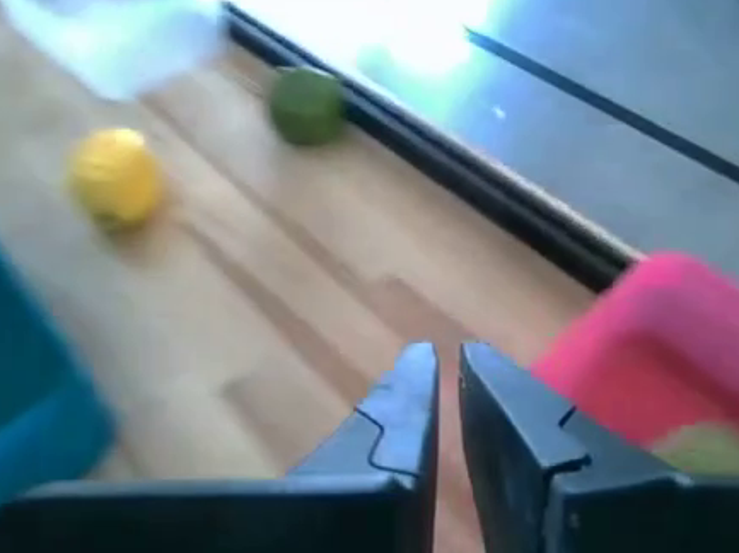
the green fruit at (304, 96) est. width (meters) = 0.048
